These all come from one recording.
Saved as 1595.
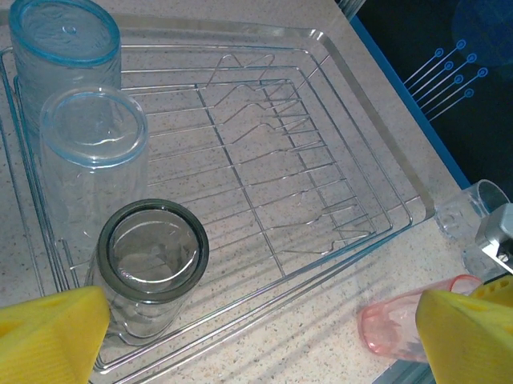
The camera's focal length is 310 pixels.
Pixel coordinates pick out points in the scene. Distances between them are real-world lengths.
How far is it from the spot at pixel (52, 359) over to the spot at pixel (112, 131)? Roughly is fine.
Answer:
6in
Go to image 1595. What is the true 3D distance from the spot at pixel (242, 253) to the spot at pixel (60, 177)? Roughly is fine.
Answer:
9in
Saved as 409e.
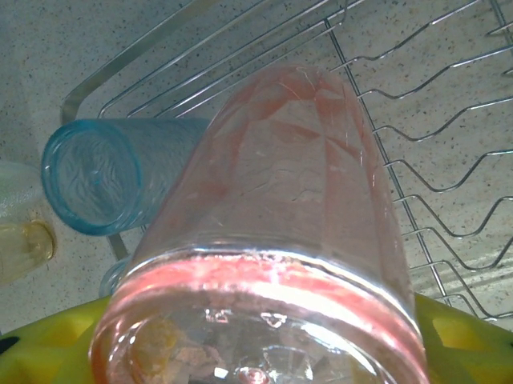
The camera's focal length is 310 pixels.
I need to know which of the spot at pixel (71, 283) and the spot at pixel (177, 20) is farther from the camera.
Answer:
The spot at pixel (71, 283)
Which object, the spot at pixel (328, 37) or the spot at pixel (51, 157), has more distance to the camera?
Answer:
The spot at pixel (328, 37)
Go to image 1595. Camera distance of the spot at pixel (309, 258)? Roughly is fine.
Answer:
16in
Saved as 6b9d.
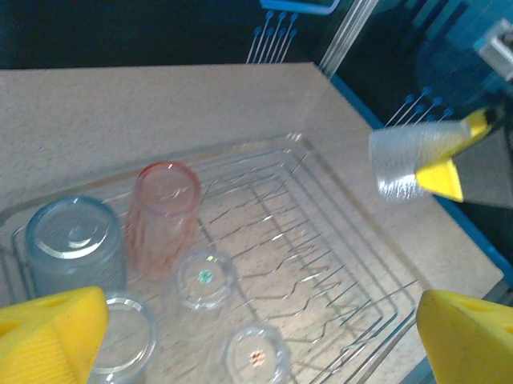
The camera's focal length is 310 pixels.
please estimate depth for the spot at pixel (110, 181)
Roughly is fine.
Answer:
18in
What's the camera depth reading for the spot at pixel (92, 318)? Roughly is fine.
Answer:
3in
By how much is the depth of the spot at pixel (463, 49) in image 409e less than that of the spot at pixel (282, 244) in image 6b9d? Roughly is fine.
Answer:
10in
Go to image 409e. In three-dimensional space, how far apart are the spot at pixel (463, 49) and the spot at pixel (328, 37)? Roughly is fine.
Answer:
4in
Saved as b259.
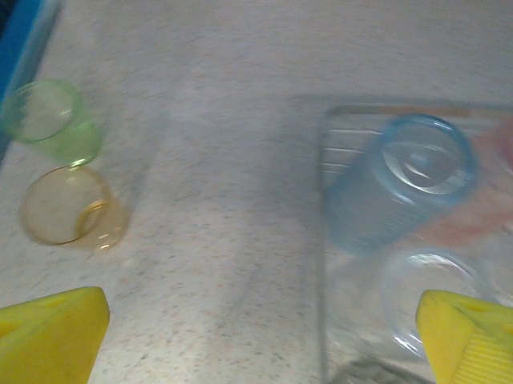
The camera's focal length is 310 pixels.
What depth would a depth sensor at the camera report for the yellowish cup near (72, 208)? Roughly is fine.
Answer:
13in
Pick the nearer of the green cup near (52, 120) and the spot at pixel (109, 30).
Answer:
The green cup near (52, 120)
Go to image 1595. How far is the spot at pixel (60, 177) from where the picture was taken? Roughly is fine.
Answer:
8in
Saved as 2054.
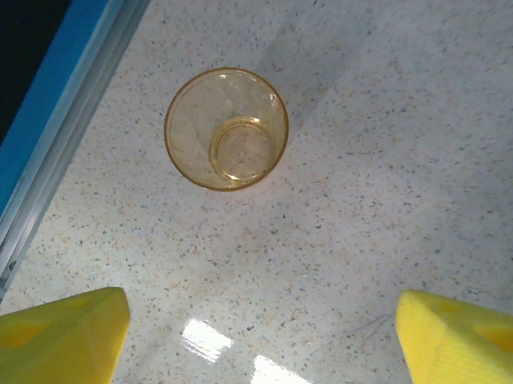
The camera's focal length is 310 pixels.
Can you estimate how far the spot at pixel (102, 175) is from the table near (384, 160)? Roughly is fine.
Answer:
9in
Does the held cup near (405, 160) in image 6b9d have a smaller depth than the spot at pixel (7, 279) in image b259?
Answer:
Yes
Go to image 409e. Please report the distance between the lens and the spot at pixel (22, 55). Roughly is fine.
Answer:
15in
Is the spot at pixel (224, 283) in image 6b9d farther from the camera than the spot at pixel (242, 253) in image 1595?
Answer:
No
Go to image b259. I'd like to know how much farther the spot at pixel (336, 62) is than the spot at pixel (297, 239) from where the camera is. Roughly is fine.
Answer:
4in
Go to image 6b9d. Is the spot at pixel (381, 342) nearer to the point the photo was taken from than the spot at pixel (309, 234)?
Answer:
Yes
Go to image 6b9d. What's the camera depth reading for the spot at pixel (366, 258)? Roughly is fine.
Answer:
21in
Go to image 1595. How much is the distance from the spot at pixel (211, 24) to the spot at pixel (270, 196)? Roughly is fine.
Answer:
12in
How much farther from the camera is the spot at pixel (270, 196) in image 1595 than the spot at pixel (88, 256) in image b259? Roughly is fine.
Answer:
4in
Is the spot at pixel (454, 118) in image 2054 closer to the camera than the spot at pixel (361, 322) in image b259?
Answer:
Yes
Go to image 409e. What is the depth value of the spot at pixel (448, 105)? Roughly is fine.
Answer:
10in
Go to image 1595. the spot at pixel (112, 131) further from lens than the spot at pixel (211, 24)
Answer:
No
